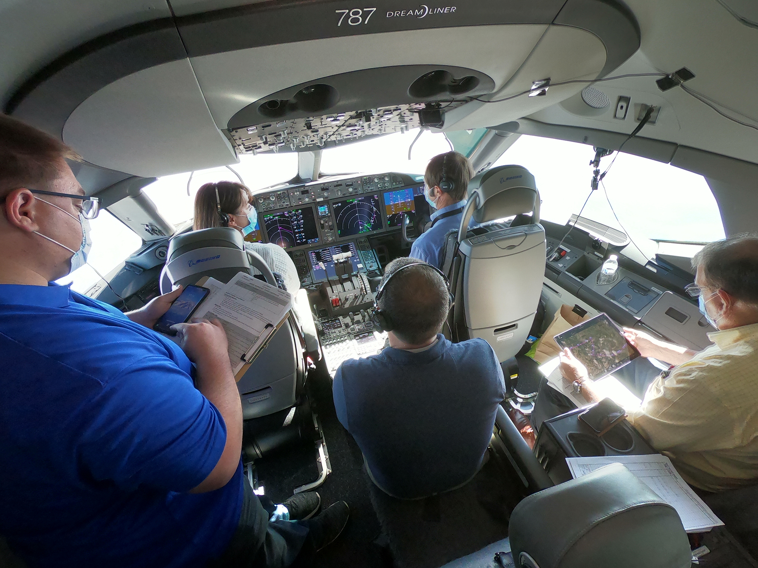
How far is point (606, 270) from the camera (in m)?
2.674
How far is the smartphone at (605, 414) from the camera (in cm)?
125.5
